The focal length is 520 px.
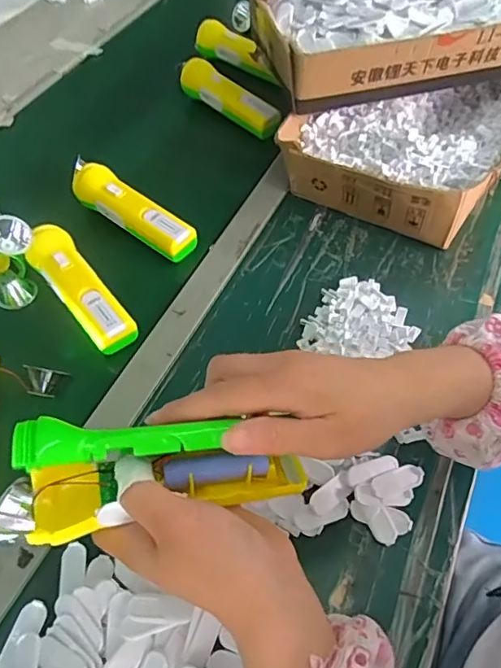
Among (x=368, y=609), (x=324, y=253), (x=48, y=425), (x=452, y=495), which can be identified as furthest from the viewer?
(x=324, y=253)

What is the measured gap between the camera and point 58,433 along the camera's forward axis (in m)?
0.277

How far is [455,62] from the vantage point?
2.071 feet

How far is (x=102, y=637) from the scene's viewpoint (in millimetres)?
361

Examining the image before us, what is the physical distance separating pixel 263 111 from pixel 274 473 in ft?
1.906

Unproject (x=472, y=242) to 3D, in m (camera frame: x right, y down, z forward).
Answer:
(0.263, -0.105, 0.606)

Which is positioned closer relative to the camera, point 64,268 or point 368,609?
point 368,609

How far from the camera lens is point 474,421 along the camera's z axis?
0.350 meters

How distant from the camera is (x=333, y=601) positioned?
1.251 ft

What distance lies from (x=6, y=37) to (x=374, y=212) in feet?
2.440

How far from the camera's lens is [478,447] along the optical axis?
0.346m

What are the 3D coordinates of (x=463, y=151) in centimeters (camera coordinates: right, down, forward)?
(24.9, -20.9, 60.5)

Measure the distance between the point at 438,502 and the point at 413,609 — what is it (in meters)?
0.091

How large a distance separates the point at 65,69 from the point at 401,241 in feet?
2.100

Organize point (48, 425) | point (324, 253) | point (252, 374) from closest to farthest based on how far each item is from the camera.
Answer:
point (48, 425) → point (252, 374) → point (324, 253)

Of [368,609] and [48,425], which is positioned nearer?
[48,425]

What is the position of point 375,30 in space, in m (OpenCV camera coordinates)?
(0.149, -0.353, 0.628)

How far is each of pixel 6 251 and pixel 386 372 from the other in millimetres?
437

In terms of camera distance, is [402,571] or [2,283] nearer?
[402,571]

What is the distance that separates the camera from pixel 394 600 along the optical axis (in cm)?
38.1

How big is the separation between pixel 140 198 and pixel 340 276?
0.251m

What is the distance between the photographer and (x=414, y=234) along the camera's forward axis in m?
0.611

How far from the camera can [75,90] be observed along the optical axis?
0.869m
